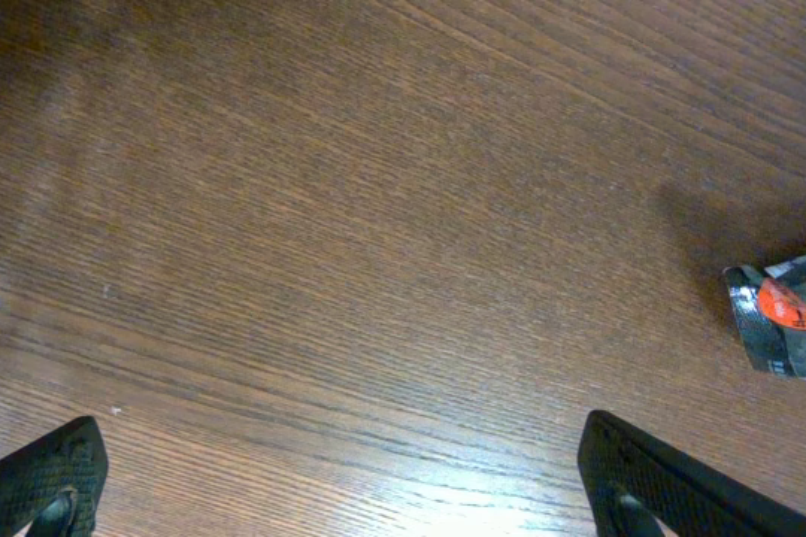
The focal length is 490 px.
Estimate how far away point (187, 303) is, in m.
0.182
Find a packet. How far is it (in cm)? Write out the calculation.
Location: (778, 293)
Endpoints: (773, 266), (773, 372)
Size in pixels = 372 - 266 = 106 px
Real size ≈ 4.2 cm
Depth = focal length · real size / size in pixels = 490 · 4.2 / 106 = 19.4 cm
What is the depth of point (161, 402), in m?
0.185
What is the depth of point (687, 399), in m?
0.202
